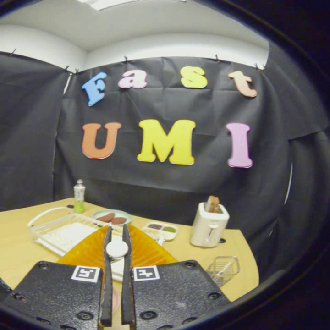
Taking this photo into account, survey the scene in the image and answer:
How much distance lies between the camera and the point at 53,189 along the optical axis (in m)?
0.928

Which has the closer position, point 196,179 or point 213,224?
point 213,224

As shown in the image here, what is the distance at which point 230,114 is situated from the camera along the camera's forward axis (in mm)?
860

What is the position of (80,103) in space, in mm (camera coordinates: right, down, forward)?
(-663, -613, 983)

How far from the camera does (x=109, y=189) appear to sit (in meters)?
0.932

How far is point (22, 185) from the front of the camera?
62.1 cm

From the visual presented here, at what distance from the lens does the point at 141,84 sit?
92.2cm

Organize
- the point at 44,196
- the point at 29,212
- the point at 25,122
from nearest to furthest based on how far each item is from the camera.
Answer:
the point at 29,212
the point at 25,122
the point at 44,196

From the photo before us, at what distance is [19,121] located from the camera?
55.7cm

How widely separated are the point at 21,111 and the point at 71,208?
2.747ft

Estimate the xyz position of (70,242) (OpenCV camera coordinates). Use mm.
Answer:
(-298, 315, 362)

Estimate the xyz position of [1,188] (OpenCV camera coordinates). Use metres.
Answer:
(-0.941, 0.165, 0.453)

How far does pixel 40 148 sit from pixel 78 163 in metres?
0.331

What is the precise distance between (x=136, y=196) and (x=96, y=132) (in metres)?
0.597

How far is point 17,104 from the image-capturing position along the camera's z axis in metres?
0.503

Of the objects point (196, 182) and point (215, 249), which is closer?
point (215, 249)

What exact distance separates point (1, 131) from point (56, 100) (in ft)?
1.900

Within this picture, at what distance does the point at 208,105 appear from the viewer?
2.902ft

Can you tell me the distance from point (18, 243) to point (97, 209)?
1.844ft

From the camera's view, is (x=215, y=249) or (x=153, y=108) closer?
(x=215, y=249)

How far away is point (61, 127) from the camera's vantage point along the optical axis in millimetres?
931

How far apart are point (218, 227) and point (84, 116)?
1202 millimetres

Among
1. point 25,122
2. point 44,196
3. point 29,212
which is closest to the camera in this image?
point 29,212
